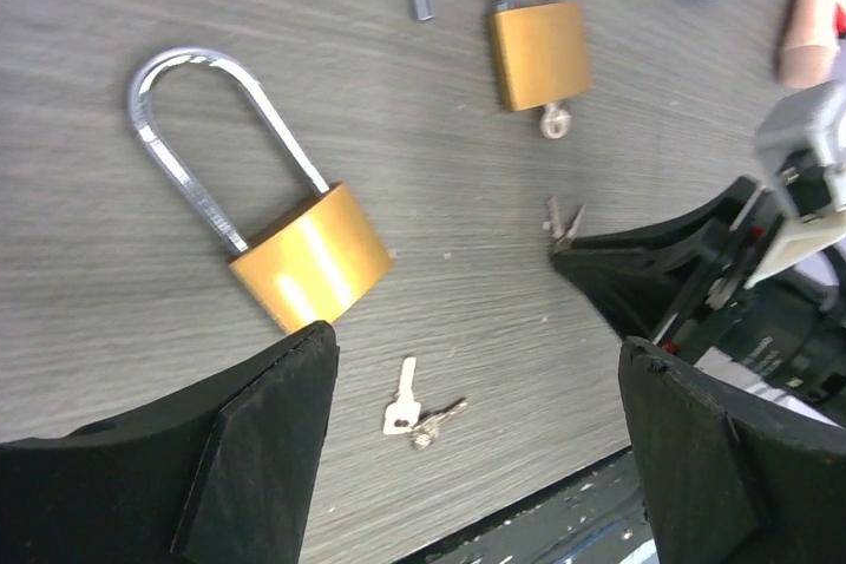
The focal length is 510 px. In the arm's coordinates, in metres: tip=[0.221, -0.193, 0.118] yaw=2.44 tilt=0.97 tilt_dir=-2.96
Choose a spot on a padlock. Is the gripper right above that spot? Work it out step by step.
Padlock: pixel (316, 262)
Spot straight below the gripper: (335, 296)
Offset right in the picture ≈ -0.007 m
Offset up in the picture ≈ 0.016 m
Picture right, in the arm's axes = (cos(yaw), sin(yaw)) = (cos(2.44), sin(2.44)) = (-0.764, 0.645)
Picture up, in the arm's axes = (-sin(yaw), cos(yaw)) = (-0.645, -0.764)
Move = offset right × picture right + offset up × picture up = -0.007 × (-0.764, 0.645) + 0.016 × (-0.645, -0.764) = (-0.005, -0.017) m
Goal = tip + move = (0.221, -0.193) + (-0.005, -0.017) = (0.216, -0.210) m
Length of the move = √((-0.005)² + (-0.017)²) = 0.018 m
Lined up (within 0.02 m)? 0.018 < 0.02, so yes
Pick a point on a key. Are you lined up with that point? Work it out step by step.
Key: pixel (402, 410)
Spot straight below the gripper: (335, 296)
Offset right in the picture ≈ 0.043 m
Offset up in the picture ≈ -0.070 m
Picture right, in the arm's axes = (cos(yaw), sin(yaw)) = (cos(2.44), sin(2.44)) = (-0.764, 0.645)
Picture up, in the arm's axes = (-sin(yaw), cos(yaw)) = (-0.645, -0.764)
Move = offset right × picture right + offset up × picture up = 0.043 × (-0.764, 0.645) + (-0.070) × (-0.645, -0.764) = (0.012, 0.081) m
Goal = tip + move = (0.221, -0.193) + (0.012, 0.081) = (0.233, -0.112) m
Length of the move = √(0.012² + 0.081²) = 0.082 m
Lined up (within 0.02 m)? 0.082 ≥ 0.02, so no
